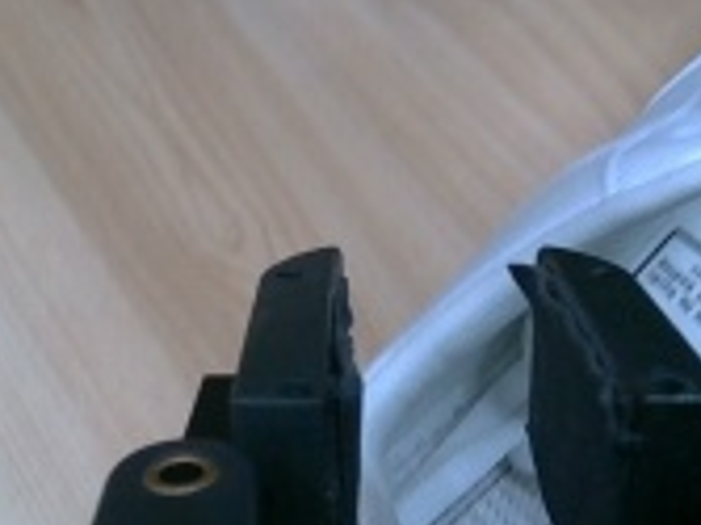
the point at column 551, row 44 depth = 29 cm.
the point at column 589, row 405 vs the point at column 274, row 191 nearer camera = The point at column 589, row 405.
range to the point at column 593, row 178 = 19 cm.
